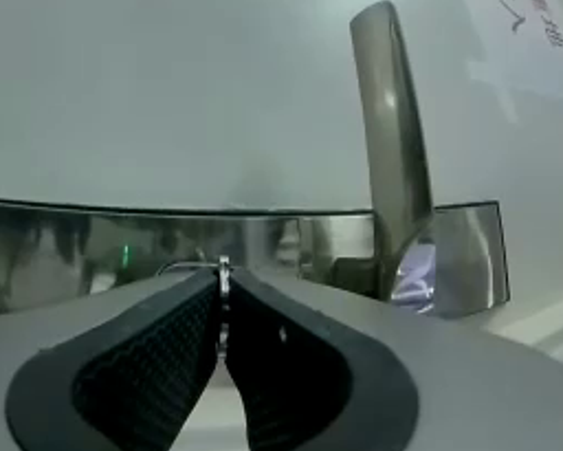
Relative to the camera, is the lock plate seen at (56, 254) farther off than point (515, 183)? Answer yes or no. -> no
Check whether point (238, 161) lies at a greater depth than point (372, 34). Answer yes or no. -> yes
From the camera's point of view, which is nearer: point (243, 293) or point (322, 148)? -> point (243, 293)
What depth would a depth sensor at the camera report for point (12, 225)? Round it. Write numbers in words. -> thirteen centimetres
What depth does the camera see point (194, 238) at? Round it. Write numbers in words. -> fifteen centimetres
